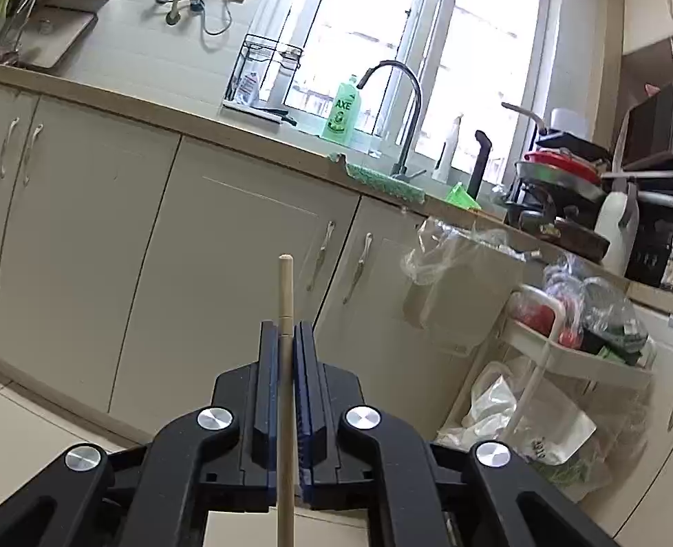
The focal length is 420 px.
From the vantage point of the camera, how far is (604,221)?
3.417ft

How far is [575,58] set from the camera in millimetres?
1308

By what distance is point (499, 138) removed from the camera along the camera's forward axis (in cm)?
147.4

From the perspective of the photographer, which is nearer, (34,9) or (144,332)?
(144,332)

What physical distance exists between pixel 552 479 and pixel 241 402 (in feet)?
2.755

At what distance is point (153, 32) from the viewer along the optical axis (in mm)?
1169

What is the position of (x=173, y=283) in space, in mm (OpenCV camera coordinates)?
(-325, 23, 808)

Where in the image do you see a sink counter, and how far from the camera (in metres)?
(279, 144), 0.772 metres

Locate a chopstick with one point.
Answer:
(285,283)

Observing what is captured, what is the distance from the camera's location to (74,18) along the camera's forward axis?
1083 millimetres

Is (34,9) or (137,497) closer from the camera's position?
(137,497)

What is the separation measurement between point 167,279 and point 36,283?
13.16 inches

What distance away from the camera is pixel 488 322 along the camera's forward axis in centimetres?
74.6

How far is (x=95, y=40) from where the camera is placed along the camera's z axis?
114.2 centimetres

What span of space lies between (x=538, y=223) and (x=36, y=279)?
117.5 centimetres

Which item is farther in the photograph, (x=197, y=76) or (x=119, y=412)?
(x=197, y=76)

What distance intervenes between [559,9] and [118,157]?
165.7 cm

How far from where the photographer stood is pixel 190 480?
0.207ft

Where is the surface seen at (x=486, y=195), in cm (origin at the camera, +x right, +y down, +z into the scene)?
(54.5, -26.5, 144.0)
